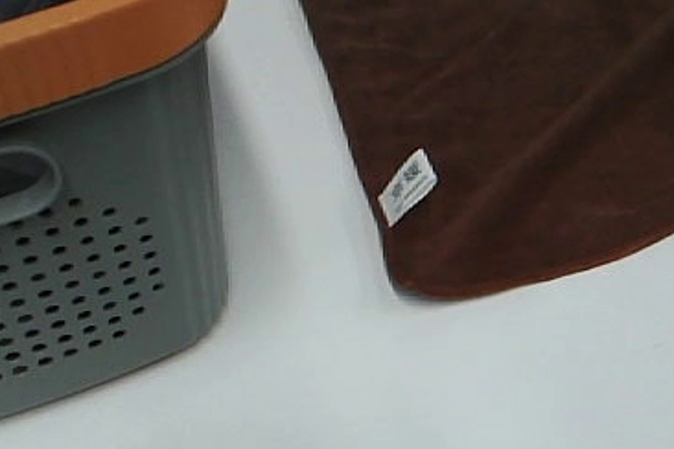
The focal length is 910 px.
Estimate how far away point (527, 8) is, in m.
0.58
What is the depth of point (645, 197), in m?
0.49
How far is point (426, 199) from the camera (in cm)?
47.1
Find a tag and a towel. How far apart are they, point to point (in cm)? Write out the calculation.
Tag: pixel (407, 184), depth ≈ 46.3 cm
Towel: pixel (592, 100), depth ≈ 51.5 cm
Gap in the image plane ≈ 12.0 cm
Depth gap = 51.5 - 46.3 = 5.2 cm
Straight-line distance = √(gap in the image plane² + depth gap²) = √(12.0² + 5.2²) = 13.1 cm
